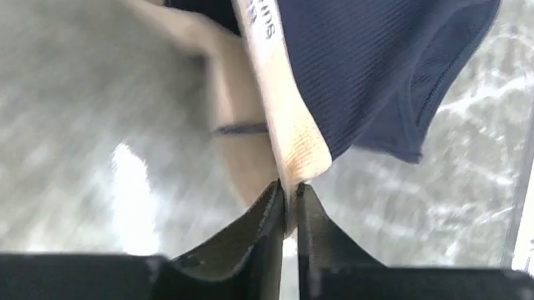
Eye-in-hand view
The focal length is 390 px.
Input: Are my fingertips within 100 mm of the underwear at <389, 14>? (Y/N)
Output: Y.
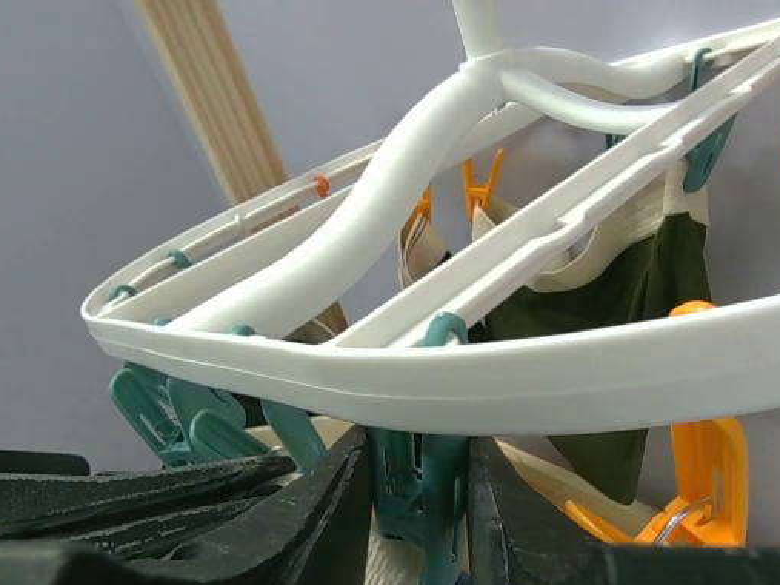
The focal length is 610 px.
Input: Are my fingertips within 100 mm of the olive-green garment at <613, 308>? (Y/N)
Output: N.
